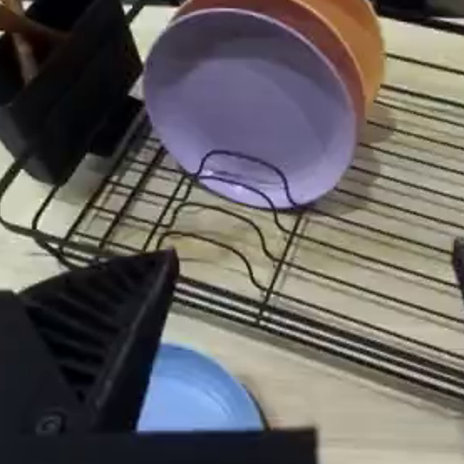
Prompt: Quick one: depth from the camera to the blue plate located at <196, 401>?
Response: 43.8 cm.

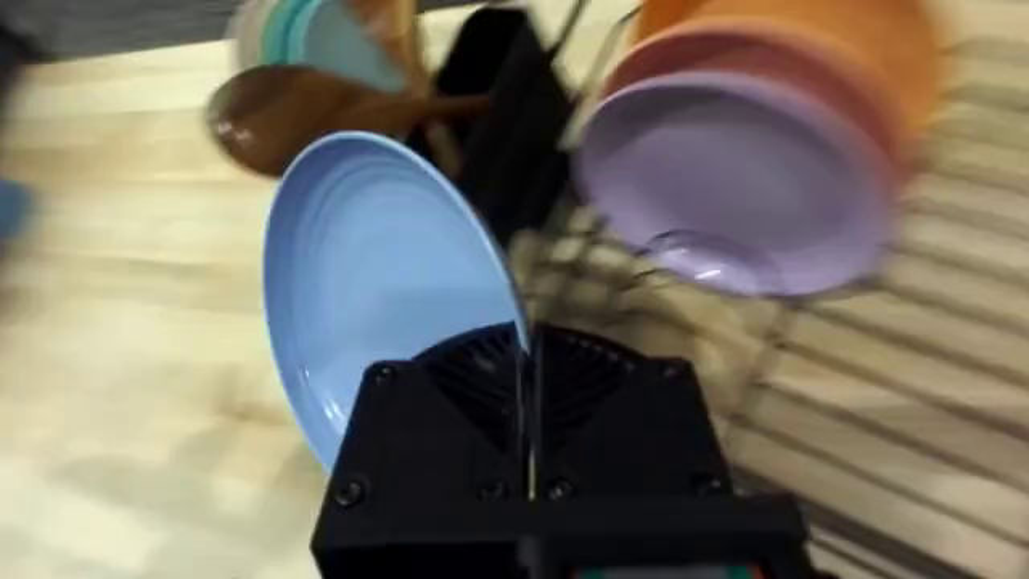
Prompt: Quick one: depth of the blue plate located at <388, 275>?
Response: 23.2 cm.

